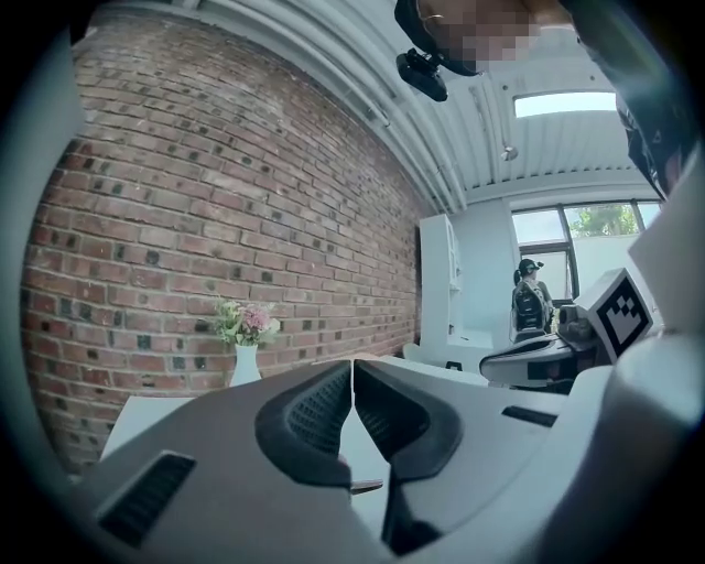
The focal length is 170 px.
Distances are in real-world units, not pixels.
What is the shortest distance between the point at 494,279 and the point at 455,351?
1.591 meters

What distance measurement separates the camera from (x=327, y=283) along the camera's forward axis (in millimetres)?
775

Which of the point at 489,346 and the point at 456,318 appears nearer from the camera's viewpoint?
the point at 489,346

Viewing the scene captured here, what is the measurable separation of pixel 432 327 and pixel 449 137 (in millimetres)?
2182

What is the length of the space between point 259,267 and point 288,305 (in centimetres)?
18.2

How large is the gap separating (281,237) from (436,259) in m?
1.348

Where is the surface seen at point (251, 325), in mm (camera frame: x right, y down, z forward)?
(-253, 114, 376)

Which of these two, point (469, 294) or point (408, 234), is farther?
point (469, 294)

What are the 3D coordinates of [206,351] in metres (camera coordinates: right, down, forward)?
(-0.451, 0.222, 0.395)

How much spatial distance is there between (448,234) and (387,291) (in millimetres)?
924

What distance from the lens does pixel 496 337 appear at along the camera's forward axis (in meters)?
1.867

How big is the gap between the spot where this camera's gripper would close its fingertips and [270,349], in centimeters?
57.7

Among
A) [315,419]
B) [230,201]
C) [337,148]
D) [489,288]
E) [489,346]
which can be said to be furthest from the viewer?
[489,288]

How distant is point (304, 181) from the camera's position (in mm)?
694

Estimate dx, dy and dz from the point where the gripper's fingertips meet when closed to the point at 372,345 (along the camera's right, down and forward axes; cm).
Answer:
(12.2, 35.7, 89.6)

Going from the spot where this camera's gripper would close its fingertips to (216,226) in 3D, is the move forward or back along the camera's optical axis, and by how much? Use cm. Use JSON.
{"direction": "forward", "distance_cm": 32.8}

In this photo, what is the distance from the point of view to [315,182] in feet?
2.431

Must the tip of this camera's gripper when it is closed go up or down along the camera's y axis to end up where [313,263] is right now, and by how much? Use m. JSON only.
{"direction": "up", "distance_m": 0.127}

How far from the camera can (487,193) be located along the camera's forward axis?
6.731 feet

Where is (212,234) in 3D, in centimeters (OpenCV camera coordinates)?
(-44.6, -14.8, 42.9)

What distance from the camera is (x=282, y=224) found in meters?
0.617

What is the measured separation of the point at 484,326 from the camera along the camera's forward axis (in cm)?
200.4

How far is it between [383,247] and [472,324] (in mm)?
2030

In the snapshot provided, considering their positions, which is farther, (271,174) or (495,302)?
(495,302)

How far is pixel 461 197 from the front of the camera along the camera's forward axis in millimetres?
1979

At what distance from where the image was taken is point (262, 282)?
55.3 cm

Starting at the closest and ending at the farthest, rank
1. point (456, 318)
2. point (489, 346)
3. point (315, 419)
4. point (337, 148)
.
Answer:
point (315, 419) < point (337, 148) < point (489, 346) < point (456, 318)
